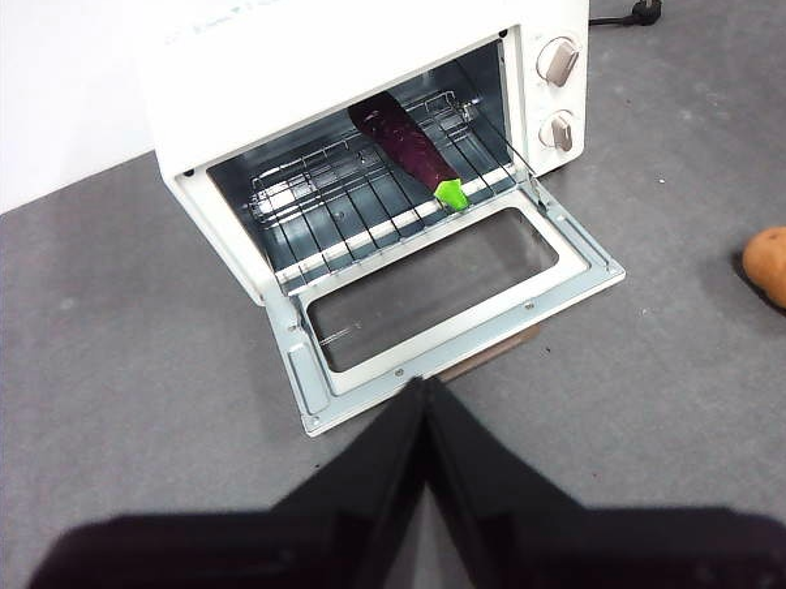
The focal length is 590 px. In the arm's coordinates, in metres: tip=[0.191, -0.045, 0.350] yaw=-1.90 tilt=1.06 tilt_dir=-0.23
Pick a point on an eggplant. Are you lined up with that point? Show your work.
Eggplant: at (403, 150)
Going straight down, the gripper lands: below the image
Offset right in the image ≈ -0.062 m
Offset up in the image ≈ 0.376 m
Image right, in the arm's axes = (cos(yaw), sin(yaw)) = (cos(-1.90), sin(-1.90)) = (-0.323, -0.946)
Image up, in the arm's axes = (-sin(yaw), cos(yaw)) = (0.946, -0.323)
Move = offset right × image right + offset up × image up = -0.062 × (-0.323, -0.946) + 0.376 × (0.946, -0.323) = (0.376, -0.063) m
New position = tip + move = (0.191, -0.045) + (0.376, -0.063) = (0.567, -0.108) m
Distance to move = √(0.376² + (-0.063)²) = 0.381 m
Lined up (within 0.02 m)? 0.381 ≥ 0.02, so no
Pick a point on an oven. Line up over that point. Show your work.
Oven: at (387, 81)
Going straight down, the gripper lands: below the image
Offset right in the image ≈ -0.052 m
Offset up in the image ≈ 0.343 m
Image right, in the arm's axes = (cos(yaw), sin(yaw)) = (cos(-1.90), sin(-1.90)) = (-0.323, -0.946)
Image up, in the arm's axes = (-sin(yaw), cos(yaw)) = (0.946, -0.323)
Move = offset right × image right + offset up × image up = -0.052 × (-0.323, -0.946) + 0.343 × (0.946, -0.323) = (0.341, -0.062) m
New position = tip + move = (0.191, -0.045) + (0.341, -0.062) = (0.532, -0.107) m
Distance to move = √(0.341² + (-0.062)²) = 0.347 m
Lined up to begin with (within 0.02 m)? 0.347 ≥ 0.02, so no
